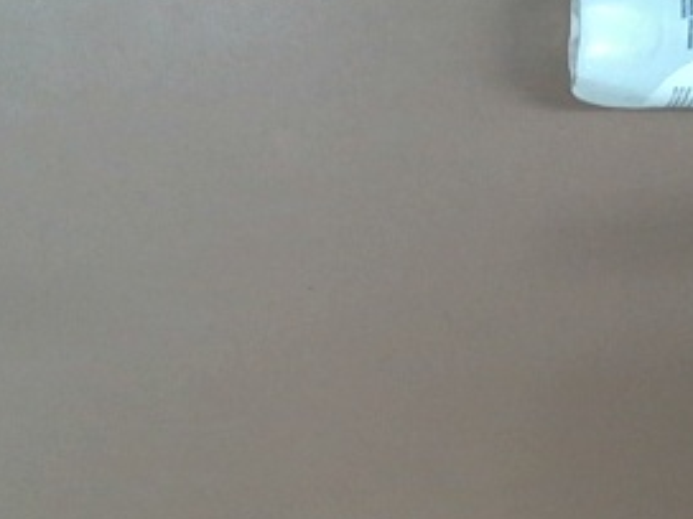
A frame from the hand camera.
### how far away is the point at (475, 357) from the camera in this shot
57.2 cm

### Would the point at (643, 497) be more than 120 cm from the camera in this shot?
nope

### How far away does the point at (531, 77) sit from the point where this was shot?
52.4 cm

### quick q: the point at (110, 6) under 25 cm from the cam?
nope

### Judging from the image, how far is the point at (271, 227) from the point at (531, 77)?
16.8 cm

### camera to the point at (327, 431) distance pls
59.8 cm

